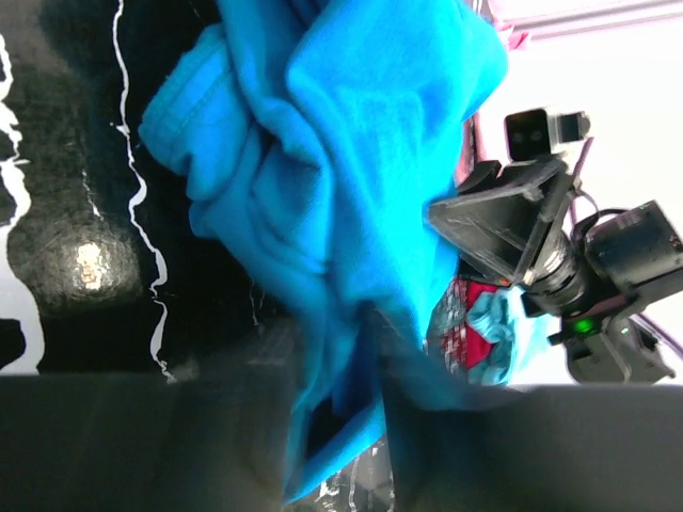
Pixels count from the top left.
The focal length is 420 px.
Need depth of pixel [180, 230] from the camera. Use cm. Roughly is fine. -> 13 cm
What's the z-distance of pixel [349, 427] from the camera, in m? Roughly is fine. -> 0.16 m
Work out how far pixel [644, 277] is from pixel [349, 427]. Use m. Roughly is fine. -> 0.29 m
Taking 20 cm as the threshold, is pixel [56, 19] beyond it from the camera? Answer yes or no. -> no
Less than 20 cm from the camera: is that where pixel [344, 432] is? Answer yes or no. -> yes
